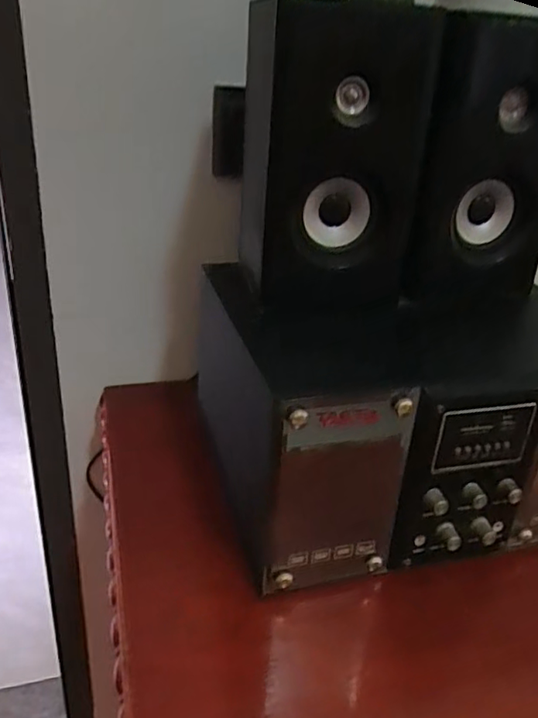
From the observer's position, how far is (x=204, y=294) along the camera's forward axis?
66.1 centimetres

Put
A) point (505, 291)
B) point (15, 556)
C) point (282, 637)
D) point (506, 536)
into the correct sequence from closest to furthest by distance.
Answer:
point (282, 637) → point (506, 536) → point (505, 291) → point (15, 556)

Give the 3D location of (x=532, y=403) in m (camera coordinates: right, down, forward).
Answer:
(0.184, 0.031, 0.424)

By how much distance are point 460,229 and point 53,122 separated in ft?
1.782

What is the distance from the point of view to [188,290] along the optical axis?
2.205ft

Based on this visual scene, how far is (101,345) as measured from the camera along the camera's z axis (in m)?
0.745

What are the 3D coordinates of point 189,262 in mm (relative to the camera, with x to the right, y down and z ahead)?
(-83, -101, 633)

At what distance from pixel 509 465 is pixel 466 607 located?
122mm

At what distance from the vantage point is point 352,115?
450mm

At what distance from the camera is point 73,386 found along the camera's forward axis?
787mm

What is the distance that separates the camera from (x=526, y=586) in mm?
500

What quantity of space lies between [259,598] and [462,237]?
0.335 metres

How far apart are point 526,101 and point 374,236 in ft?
0.505

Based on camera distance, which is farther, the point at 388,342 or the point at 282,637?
the point at 388,342

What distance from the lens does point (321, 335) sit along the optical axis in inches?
20.54

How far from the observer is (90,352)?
750 millimetres

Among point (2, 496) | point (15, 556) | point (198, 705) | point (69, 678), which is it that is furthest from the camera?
point (2, 496)

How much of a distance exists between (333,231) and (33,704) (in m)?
1.148

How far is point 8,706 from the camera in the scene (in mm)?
1175

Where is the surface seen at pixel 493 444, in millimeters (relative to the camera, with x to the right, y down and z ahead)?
(160, 61, 432)

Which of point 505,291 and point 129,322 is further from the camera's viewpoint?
point 129,322

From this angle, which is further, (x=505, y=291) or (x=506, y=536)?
(x=505, y=291)
